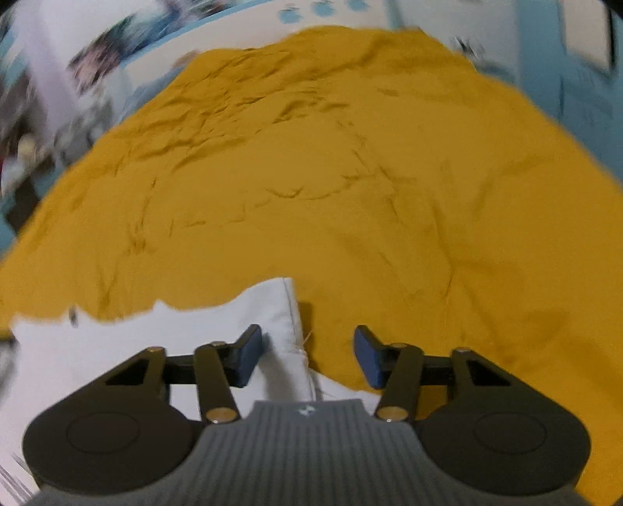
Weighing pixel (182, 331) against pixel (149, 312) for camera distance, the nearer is pixel (182, 331).
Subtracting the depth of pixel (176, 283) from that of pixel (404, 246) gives -1.4 inches.
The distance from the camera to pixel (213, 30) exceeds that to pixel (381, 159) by 30.6 inches.
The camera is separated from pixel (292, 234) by 9.6 inches.
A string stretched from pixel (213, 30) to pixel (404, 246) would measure 62.1 inches.
